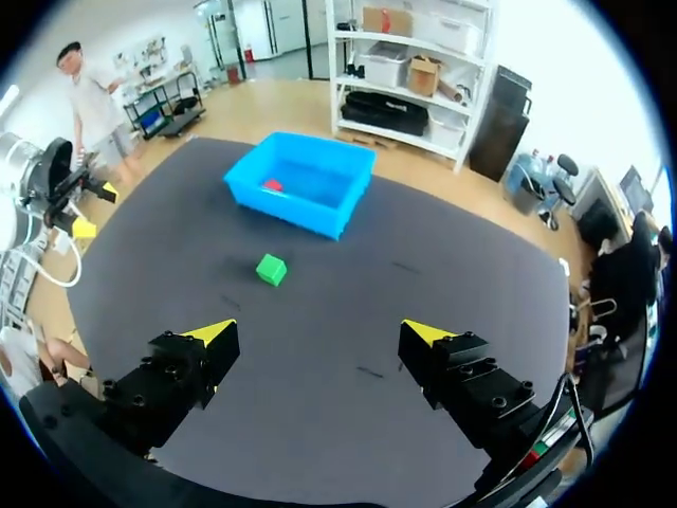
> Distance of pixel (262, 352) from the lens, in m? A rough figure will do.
It's roughly 0.27 m from the lens.
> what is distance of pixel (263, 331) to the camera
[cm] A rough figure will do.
About 28 cm.
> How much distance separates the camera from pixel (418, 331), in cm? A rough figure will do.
9 cm or so.
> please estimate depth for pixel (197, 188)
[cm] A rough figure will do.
About 44 cm from the camera.
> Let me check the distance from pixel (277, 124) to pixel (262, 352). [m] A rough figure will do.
The distance is about 2.20 m.
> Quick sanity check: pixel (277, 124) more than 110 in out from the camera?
no
